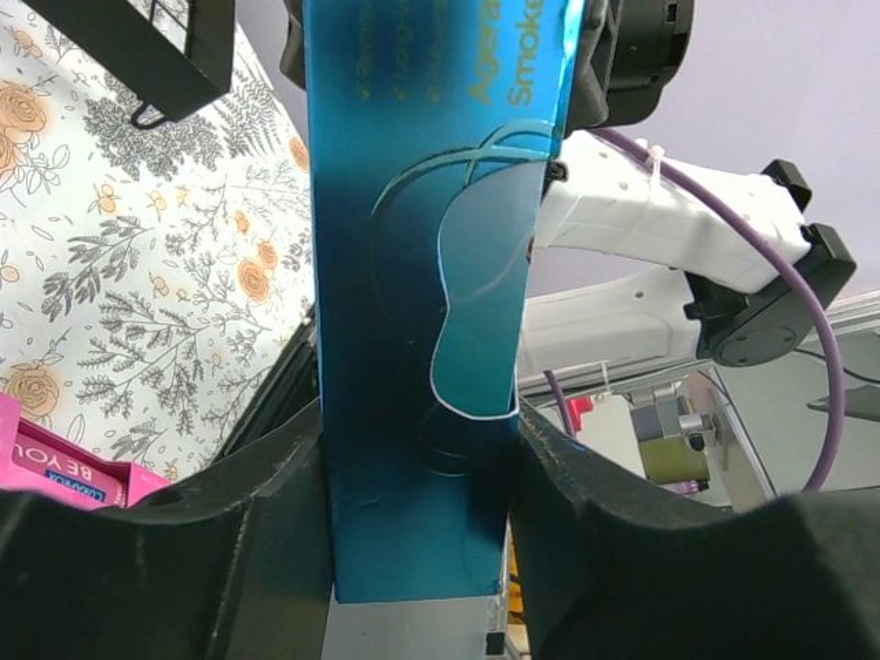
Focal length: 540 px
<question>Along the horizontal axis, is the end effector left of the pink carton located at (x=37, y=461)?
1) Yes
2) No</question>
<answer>2</answer>
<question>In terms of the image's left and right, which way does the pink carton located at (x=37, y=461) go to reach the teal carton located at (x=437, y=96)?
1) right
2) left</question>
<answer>1</answer>
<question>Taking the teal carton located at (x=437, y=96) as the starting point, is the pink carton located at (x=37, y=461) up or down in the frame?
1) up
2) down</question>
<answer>2</answer>
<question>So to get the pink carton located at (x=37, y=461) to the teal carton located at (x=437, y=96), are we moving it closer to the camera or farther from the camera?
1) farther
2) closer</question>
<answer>2</answer>
